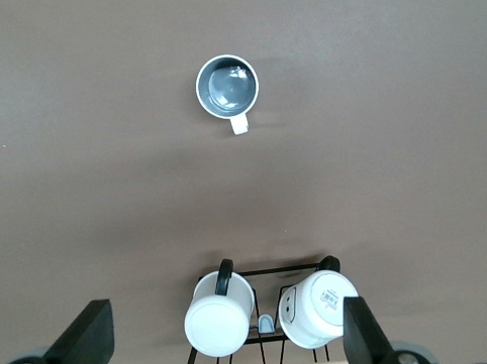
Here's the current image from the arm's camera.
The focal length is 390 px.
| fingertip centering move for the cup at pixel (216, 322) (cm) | left: 3.5, down: 18.6 |
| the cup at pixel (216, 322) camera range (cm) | 50.6 |
